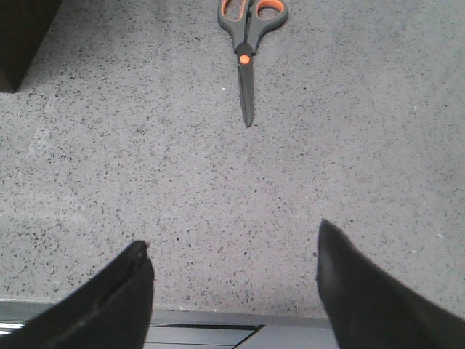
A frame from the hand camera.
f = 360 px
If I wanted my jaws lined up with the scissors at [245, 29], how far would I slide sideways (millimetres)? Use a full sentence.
The horizontal offset in the image from the tool tip to the scissors at [245, 29] is 12 millimetres right.
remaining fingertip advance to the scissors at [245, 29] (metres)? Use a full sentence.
Counting only the direction the gripper points, the scissors at [245, 29] is ahead of the jaw tips by 0.322 metres.
